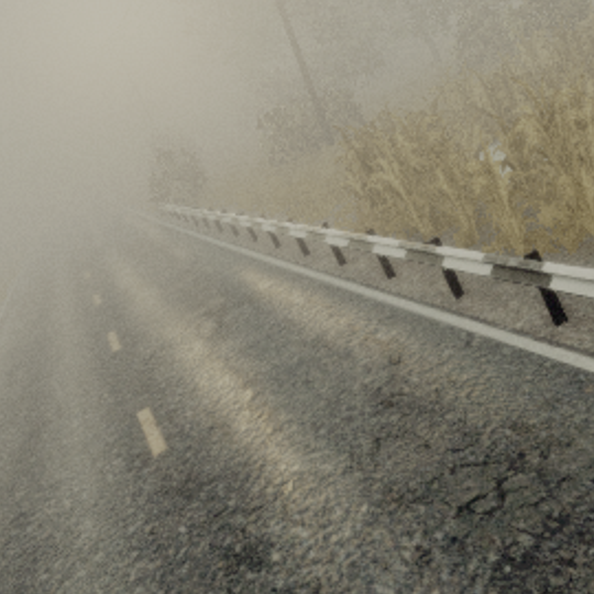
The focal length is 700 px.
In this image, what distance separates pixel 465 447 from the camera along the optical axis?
5879 mm

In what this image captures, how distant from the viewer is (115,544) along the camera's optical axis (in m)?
7.35

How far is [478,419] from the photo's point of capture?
20.2 feet

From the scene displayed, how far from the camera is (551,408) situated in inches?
229

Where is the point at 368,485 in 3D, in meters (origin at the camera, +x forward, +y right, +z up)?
(6.05, 0.62, -1.58)

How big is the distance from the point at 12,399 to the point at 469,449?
11.7 m

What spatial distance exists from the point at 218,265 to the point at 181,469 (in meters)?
9.56

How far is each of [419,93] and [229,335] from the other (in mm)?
19845

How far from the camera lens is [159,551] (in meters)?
6.80

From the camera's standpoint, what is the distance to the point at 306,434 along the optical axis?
7382mm

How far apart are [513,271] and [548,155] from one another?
2675 mm

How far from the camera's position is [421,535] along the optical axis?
517cm

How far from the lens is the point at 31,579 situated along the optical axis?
7624 mm

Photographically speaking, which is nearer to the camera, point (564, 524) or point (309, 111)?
point (564, 524)

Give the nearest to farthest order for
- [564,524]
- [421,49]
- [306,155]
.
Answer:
[564,524]
[306,155]
[421,49]

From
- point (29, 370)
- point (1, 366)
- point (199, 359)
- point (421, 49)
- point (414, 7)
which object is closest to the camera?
point (199, 359)

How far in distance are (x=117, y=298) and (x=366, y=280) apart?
32.0 ft

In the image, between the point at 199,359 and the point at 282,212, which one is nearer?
the point at 199,359

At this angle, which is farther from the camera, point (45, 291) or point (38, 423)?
point (45, 291)

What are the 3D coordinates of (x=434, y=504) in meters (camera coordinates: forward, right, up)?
(5.41, 1.06, -1.57)

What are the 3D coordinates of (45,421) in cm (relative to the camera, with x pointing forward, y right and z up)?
(1239, -420, -205)

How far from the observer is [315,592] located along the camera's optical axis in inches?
205
